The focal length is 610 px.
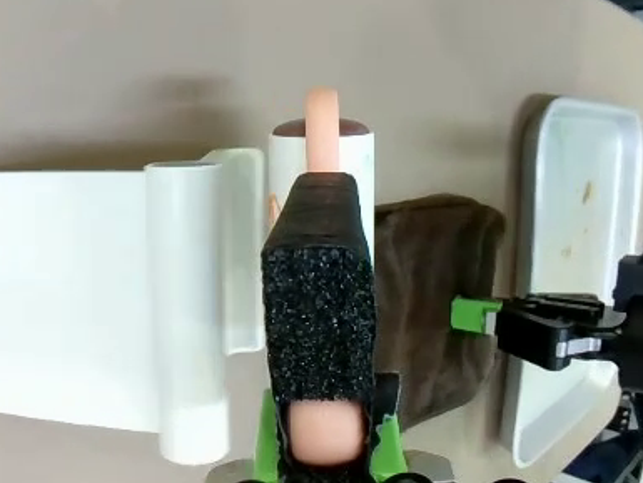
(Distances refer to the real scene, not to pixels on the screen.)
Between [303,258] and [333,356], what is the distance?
0.056 feet

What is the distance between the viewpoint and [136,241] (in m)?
0.204

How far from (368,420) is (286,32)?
0.256 metres

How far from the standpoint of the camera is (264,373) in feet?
1.113

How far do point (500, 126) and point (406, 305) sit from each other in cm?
17.9

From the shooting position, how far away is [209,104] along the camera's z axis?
28.8 centimetres

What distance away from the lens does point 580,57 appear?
22.79 inches

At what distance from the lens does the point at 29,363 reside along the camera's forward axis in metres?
0.219

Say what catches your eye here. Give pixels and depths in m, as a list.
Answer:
- stand [67, 303]: 0.212 m

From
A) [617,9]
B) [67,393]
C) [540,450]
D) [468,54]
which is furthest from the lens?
[617,9]

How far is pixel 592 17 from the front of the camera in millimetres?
597

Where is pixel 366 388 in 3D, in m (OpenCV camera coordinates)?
(0.008, 0.024, 0.099)

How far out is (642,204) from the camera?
2.464 feet

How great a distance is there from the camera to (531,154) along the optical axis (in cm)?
49.1

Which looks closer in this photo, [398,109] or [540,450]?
[398,109]

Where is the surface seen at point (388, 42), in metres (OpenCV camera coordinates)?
(0.044, -0.125, 0.369)

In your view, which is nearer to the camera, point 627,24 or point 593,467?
point 627,24

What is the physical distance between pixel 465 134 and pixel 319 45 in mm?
159
